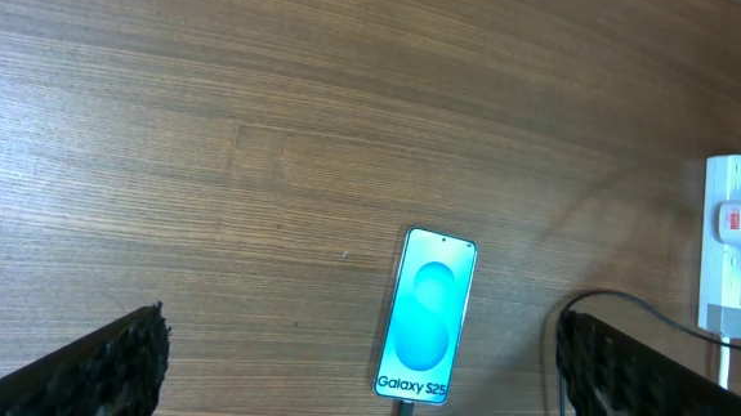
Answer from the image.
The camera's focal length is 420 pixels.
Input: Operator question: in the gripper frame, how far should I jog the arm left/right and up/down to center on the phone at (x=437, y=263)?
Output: It's 0.059 m to the right and 0.154 m down in the gripper's frame.
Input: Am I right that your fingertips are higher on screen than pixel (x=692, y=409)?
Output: Yes.
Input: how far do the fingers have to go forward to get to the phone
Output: Still 0.233 m.
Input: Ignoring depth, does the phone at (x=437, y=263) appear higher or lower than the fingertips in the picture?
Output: In the picture, the phone at (x=437, y=263) appears higher than the fingertips.
